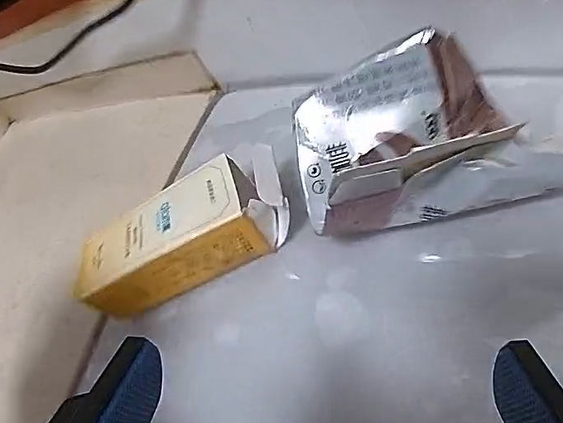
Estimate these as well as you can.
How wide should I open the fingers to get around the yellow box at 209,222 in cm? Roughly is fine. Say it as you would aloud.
Six centimetres
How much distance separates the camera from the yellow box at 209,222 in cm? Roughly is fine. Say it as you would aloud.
Twenty-six centimetres
